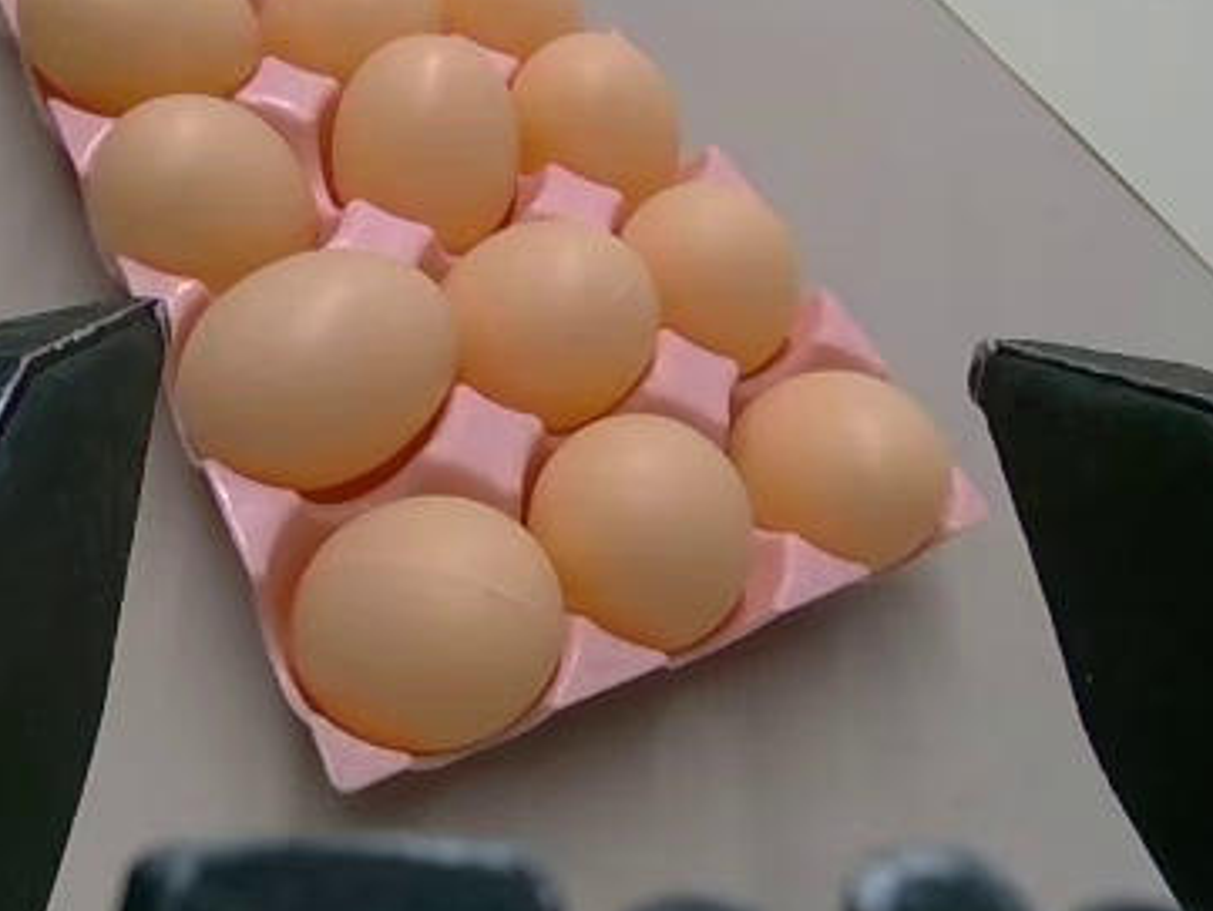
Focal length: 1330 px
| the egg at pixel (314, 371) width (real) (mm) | 42 |
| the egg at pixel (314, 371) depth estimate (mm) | 217 |
